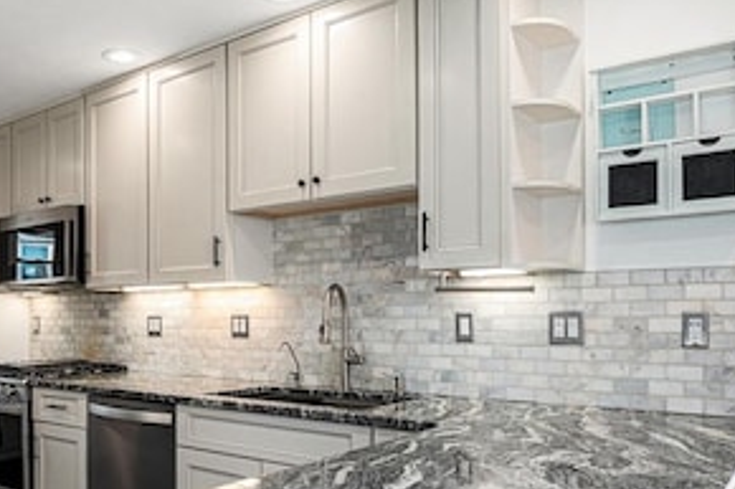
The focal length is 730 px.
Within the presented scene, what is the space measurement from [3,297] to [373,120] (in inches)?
118

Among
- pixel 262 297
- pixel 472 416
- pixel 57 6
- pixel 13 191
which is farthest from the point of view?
pixel 13 191

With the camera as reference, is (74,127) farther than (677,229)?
Yes

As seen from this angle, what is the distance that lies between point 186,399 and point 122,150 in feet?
4.94

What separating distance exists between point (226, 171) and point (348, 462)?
195 cm

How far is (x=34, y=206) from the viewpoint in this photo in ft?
13.6

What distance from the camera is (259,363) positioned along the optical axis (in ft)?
11.5

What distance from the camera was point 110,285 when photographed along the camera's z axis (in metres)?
3.71

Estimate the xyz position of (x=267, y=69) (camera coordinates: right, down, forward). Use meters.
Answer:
(-0.44, -0.73, 3.17)

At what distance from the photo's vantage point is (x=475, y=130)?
2.62 m

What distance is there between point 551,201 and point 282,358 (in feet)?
4.63

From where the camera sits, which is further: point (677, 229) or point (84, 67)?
point (84, 67)

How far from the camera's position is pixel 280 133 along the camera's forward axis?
310cm

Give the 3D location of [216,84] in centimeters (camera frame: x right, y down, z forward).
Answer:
(-70, -71, 334)

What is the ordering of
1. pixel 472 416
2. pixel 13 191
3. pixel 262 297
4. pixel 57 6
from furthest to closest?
pixel 13 191, pixel 262 297, pixel 57 6, pixel 472 416

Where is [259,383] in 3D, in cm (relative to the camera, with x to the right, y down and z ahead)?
(-53, 68, 347)

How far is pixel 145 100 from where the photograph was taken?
3632mm

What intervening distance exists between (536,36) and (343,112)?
0.72 meters

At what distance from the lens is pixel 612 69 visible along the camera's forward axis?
2692mm

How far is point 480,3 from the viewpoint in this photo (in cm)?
264

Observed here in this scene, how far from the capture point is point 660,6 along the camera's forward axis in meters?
2.67

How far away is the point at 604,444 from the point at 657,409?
2.34ft

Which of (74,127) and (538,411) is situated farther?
(74,127)
